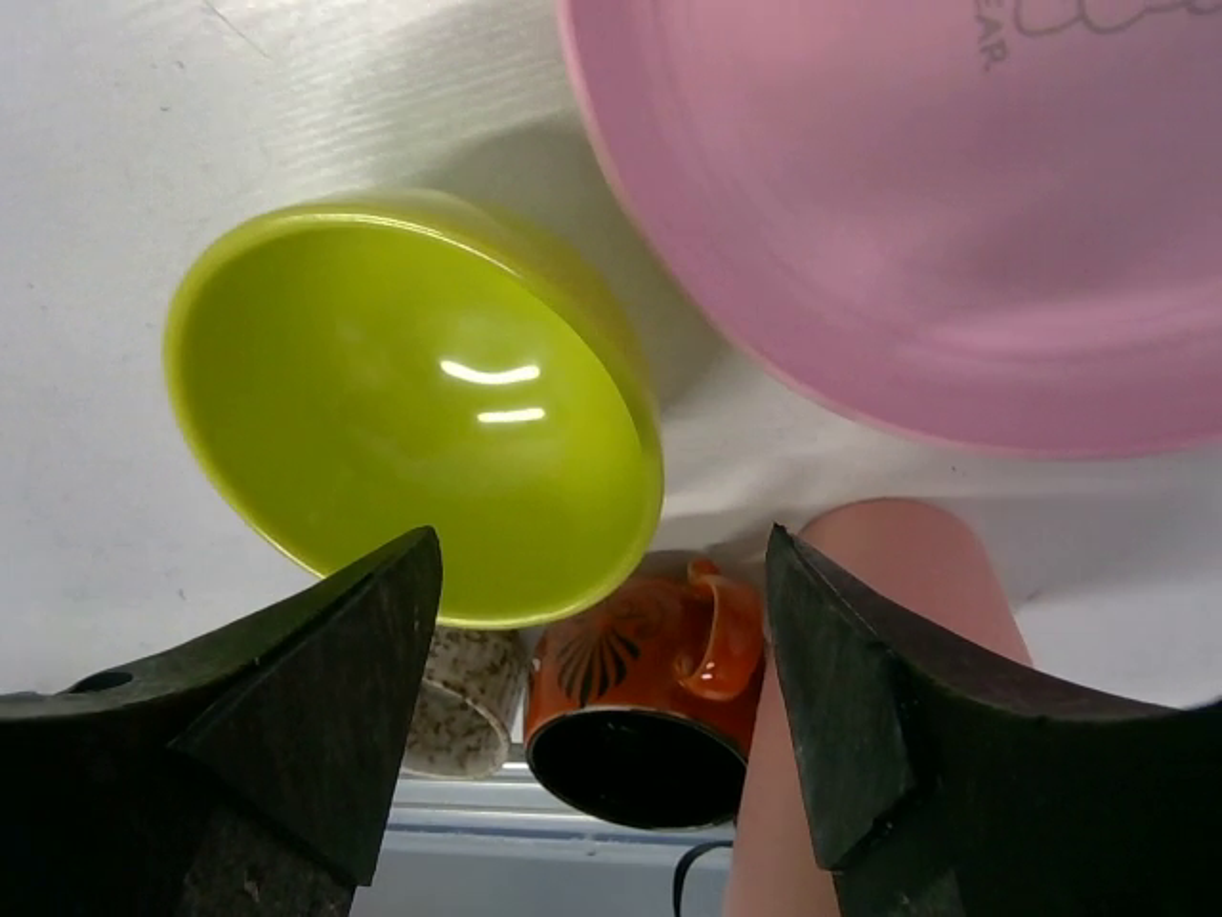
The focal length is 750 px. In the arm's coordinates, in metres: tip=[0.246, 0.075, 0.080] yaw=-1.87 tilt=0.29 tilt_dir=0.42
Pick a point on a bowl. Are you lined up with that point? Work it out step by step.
Bowl: pixel (396, 363)
Spot straight below the gripper: (628, 458)
Offset right in the image ≈ -0.065 m
Offset up in the image ≈ 0.007 m
Image right, in the arm's axes = (cos(yaw), sin(yaw)) = (cos(-1.87), sin(-1.87)) = (-0.295, -0.956)
Image up, in the arm's axes = (-sin(yaw), cos(yaw)) = (0.956, -0.295)
Move = offset right × image right + offset up × image up = -0.065 × (-0.295, -0.956) + 0.007 × (0.956, -0.295) = (0.026, 0.060) m
New position = tip + move = (0.246, 0.075) + (0.026, 0.060) = (0.272, 0.135) m
Length of the move = √(0.026² + 0.060²) = 0.065 m
Lined up (within 0.02 m)? 0.065 ≥ 0.02, so no
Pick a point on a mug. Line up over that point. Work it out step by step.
Mug: pixel (646, 679)
Spot straight below the gripper: (628, 458)
Offset right in the image ≈ 0.006 m
Offset up in the image ≈ -0.070 m
Image right, in the arm's axes = (cos(yaw), sin(yaw)) = (cos(-1.87), sin(-1.87)) = (-0.295, -0.956)
Image up, in the arm's axes = (-sin(yaw), cos(yaw)) = (0.956, -0.295)
Move = offset right × image right + offset up × image up = 0.006 × (-0.295, -0.956) + (-0.070) × (0.956, -0.295) = (-0.069, 0.015) m
New position = tip + move = (0.246, 0.075) + (-0.069, 0.015) = (0.177, 0.090) m
Length of the move = √((-0.069)² + 0.015²) = 0.071 m
Lined up before the move (within 0.02 m)? 0.071 ≥ 0.02, so no
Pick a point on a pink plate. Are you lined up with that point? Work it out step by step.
Pink plate: pixel (944, 209)
Spot straight below the gripper: (628, 458)
Offset right in the image ≈ 0.062 m
Offset up in the image ≈ 0.048 m
Image right, in the arm's axes = (cos(yaw), sin(yaw)) = (cos(-1.87), sin(-1.87)) = (-0.295, -0.956)
Image up, in the arm's axes = (-sin(yaw), cos(yaw)) = (0.956, -0.295)
Move = offset right × image right + offset up × image up = 0.062 × (-0.295, -0.956) + 0.048 × (0.956, -0.295) = (0.028, -0.073) m
New position = tip + move = (0.246, 0.075) + (0.028, -0.073) = (0.274, 0.002) m
Length of the move = √(0.028² + (-0.073)²) = 0.078 m
Lined up (within 0.02 m)? 0.078 ≥ 0.02, so no
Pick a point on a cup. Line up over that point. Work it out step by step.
Cup: pixel (472, 682)
Spot straight below the gripper: (628, 458)
Offset right in the image ≈ -0.058 m
Offset up in the image ≈ -0.114 m
Image right, in the arm's axes = (cos(yaw), sin(yaw)) = (cos(-1.87), sin(-1.87)) = (-0.295, -0.956)
Image up, in the arm's axes = (-sin(yaw), cos(yaw)) = (0.956, -0.295)
Move = offset right × image right + offset up × image up = -0.058 × (-0.295, -0.956) + (-0.114) × (0.956, -0.295) = (-0.092, 0.089) m
New position = tip + move = (0.246, 0.075) + (-0.092, 0.089) = (0.154, 0.164) m
Length of the move = √((-0.092)² + 0.089²) = 0.128 m
Lined up before the move (within 0.02 m)? 0.128 ≥ 0.02, so no
